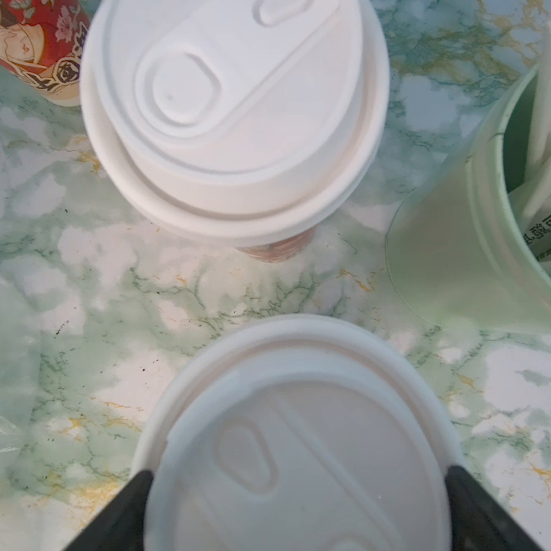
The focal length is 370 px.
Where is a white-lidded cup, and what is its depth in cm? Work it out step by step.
Pixel: (234, 80)
Opposite edges: (82, 106), (386, 106)
Size in the image = 386 − 82 = 304 px
Physical size ≈ 8.4 cm
Distance = focal length × physical size / size in the image = 370 × 8.4 / 304 = 10.2 cm
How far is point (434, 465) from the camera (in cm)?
8.6
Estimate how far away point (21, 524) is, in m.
0.25
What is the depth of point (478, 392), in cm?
26.6
